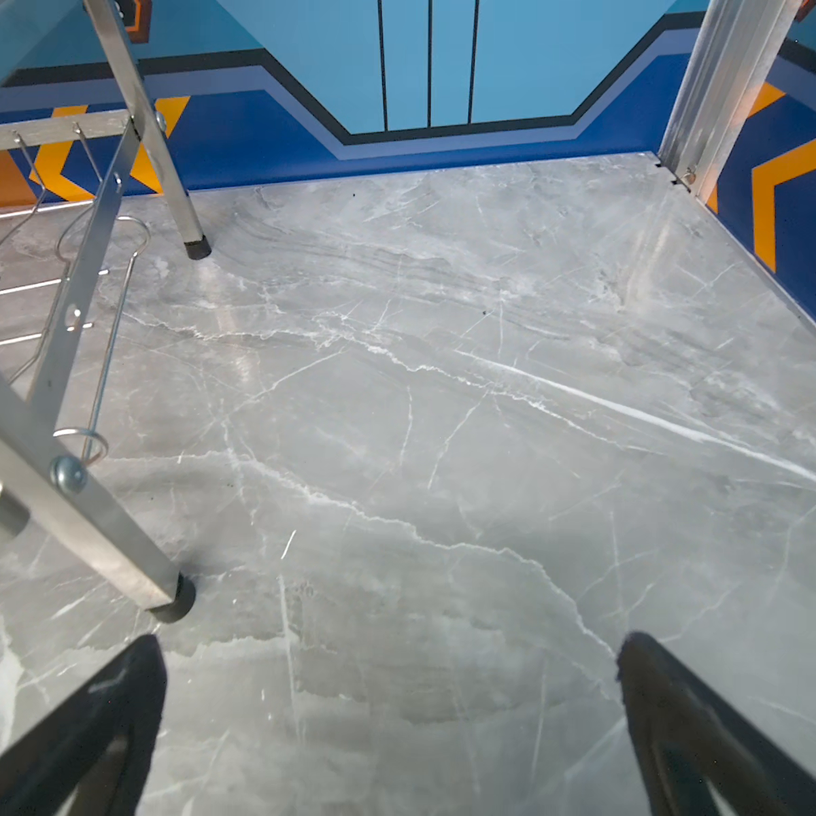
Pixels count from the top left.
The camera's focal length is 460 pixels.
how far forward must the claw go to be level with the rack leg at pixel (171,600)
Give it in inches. 2.1 inches
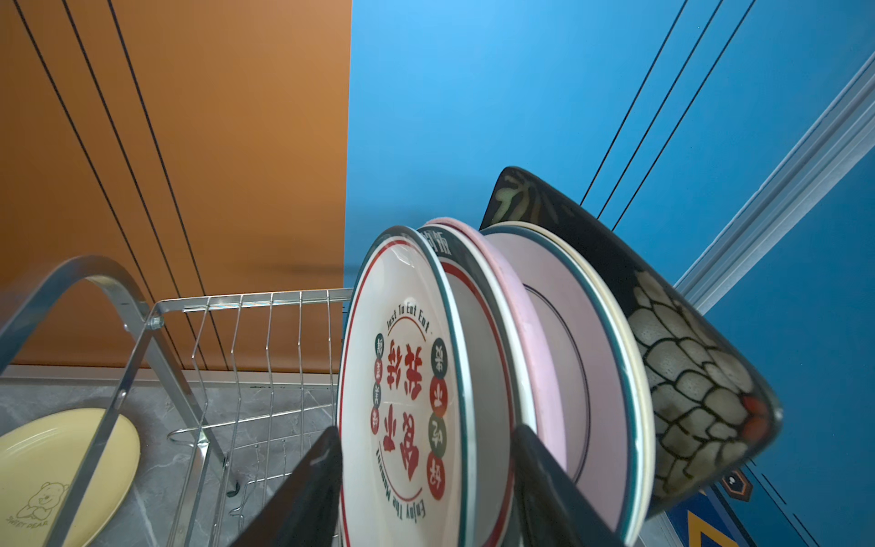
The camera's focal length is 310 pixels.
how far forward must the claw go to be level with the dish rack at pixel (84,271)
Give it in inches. 3.6 inches
